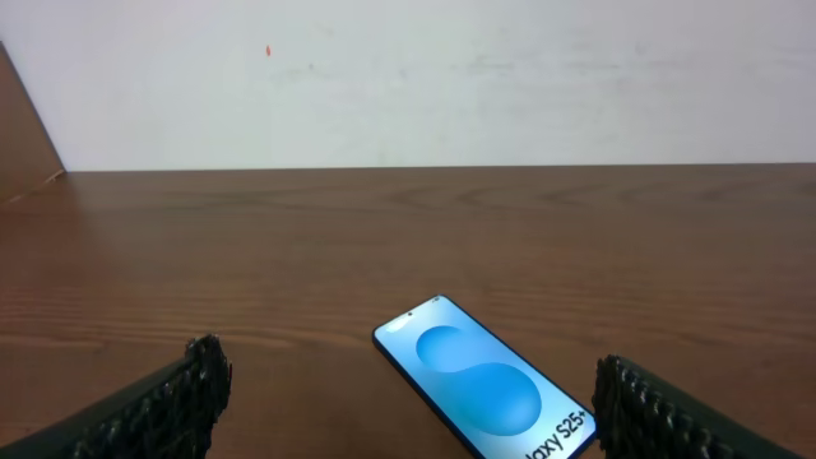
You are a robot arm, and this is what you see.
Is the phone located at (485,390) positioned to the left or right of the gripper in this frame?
Right.
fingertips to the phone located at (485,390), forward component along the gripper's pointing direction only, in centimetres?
13.0 centimetres from the fingertips.
